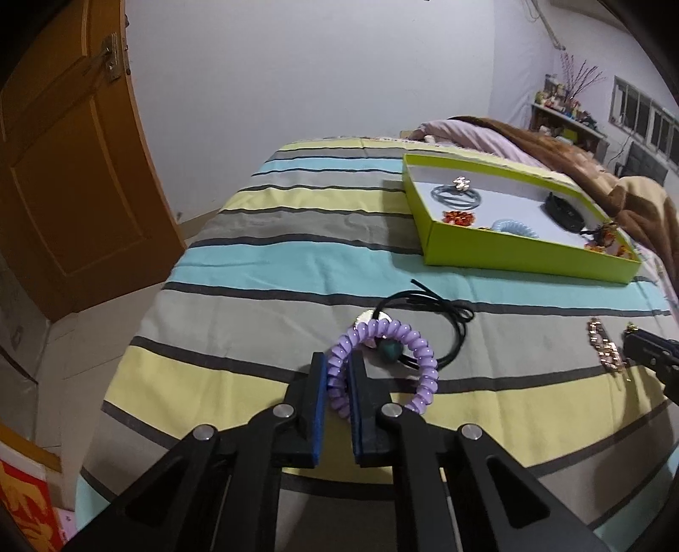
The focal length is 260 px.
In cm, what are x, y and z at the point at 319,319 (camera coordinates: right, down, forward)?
(-0.9, 1.5, 14.7)

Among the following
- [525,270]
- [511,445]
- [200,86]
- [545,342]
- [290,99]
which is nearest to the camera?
[511,445]

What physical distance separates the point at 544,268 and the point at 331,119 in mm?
1224

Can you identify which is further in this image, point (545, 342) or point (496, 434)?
point (545, 342)

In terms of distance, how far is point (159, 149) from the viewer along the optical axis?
829mm

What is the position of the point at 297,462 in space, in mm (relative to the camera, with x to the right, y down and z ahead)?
(-11, 51, 66)

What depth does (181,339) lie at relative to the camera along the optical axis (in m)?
0.138

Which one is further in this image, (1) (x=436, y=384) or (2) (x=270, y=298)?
(2) (x=270, y=298)

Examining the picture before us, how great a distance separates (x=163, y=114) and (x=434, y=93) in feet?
4.605

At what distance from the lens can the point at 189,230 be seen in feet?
3.709

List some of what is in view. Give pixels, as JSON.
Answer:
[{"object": "door", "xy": [64, 170]}, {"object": "purple coil tie", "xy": [384, 367]}]

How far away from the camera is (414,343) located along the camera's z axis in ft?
0.387

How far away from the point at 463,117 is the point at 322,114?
0.698 meters

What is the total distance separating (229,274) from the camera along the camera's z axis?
17.4cm

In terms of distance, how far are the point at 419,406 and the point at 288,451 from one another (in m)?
0.063

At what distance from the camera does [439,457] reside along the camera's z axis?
6.2 cm

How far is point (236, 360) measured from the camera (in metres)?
0.129

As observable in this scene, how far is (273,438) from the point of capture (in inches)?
2.59
